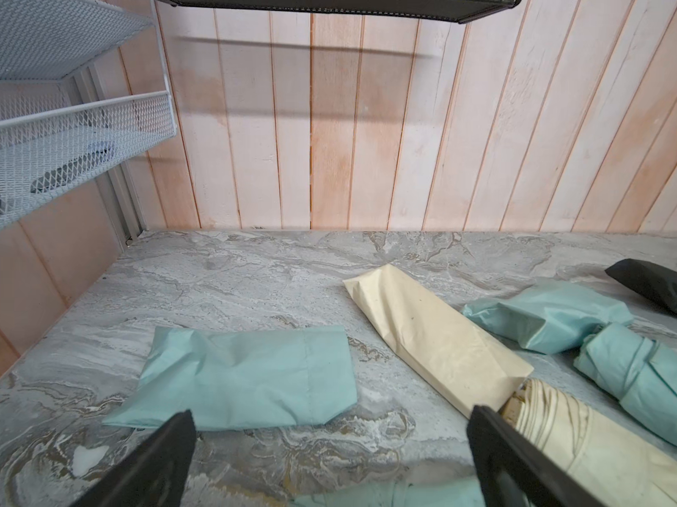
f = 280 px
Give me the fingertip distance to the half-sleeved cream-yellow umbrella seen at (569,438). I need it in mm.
It's 167 millimeters.
